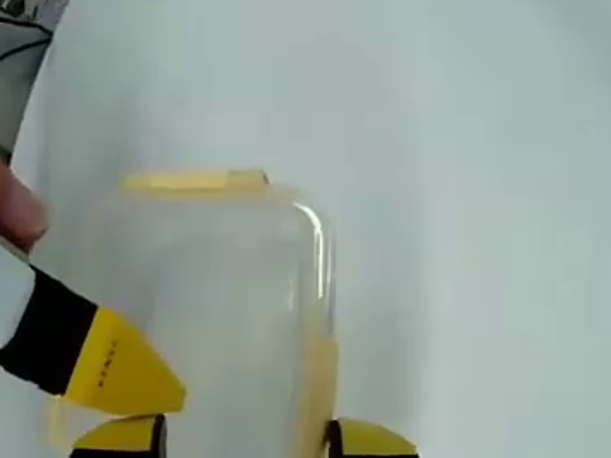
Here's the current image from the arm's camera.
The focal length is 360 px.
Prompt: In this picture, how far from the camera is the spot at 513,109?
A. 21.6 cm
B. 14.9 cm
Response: A

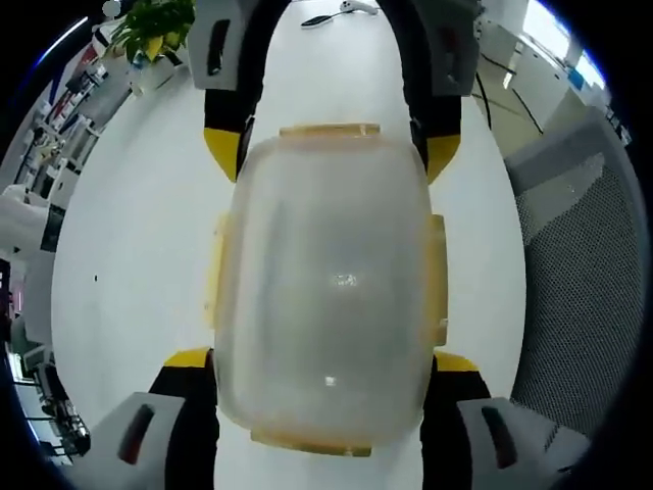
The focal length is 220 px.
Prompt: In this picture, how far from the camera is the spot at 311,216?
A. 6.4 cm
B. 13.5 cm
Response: B

